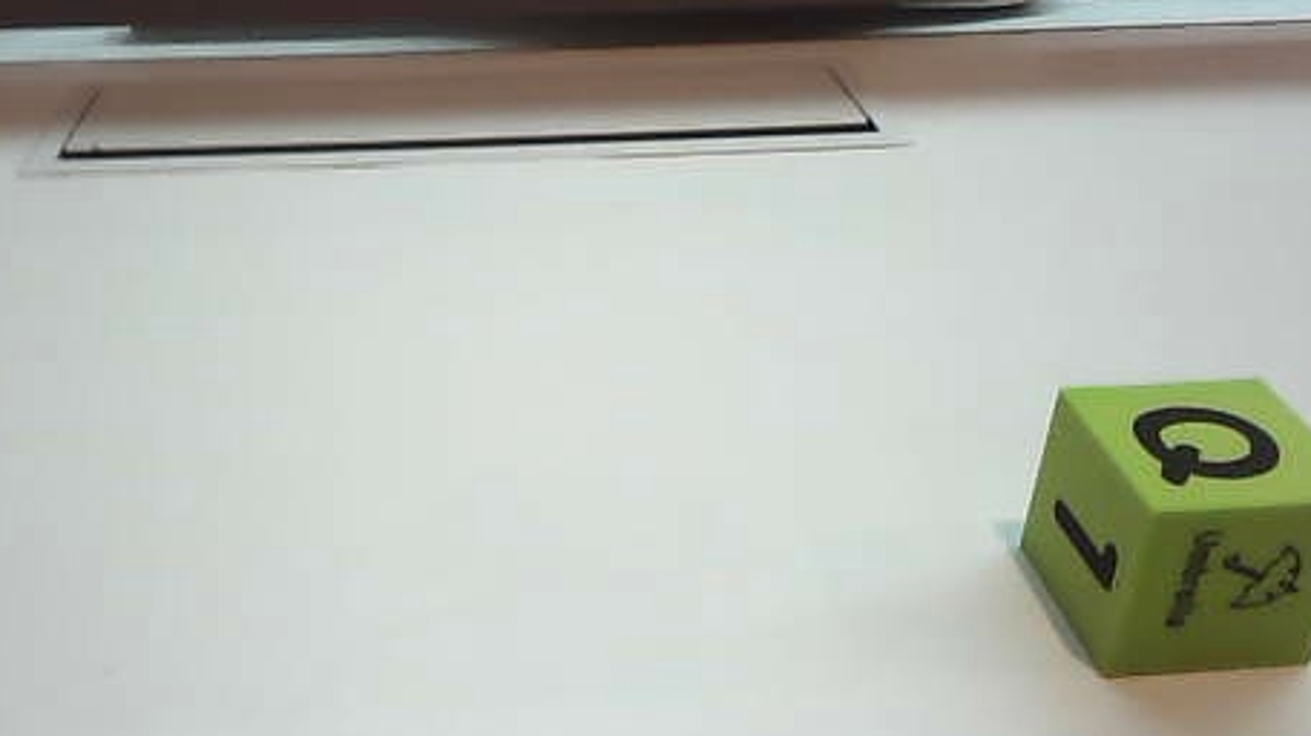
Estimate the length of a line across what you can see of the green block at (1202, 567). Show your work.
Actual size ≈ 7.0 cm
Endpoints: (1192, 382), (1208, 669)
Size in the image = √((1208 - 1192)² + (669 - 382)²) = 287 px
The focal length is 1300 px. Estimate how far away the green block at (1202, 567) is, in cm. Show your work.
Distance = focal length × actual size / size in the image = 1300 × 7.0 / 287 = 31.7 cm
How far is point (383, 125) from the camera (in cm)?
63.2
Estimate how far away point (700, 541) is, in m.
0.36
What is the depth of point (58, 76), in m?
0.70
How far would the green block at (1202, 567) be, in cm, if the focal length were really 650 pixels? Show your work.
Distance = focal length × actual size / size in the image = 650 × 7.0 / 287 = 15.9 cm
